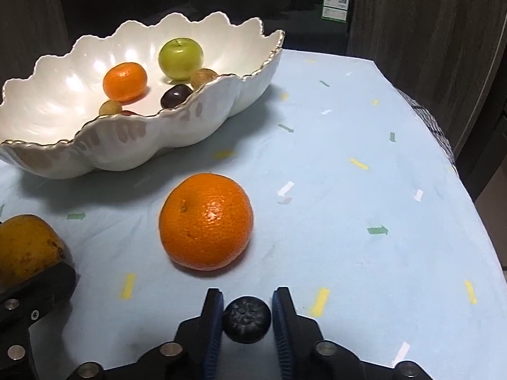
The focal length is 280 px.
The width of the large orange is 0.044 meters.
The large orange sits 0.116 meters from the camera.
The small dark berry lies at roughly 0.113 meters from the camera.
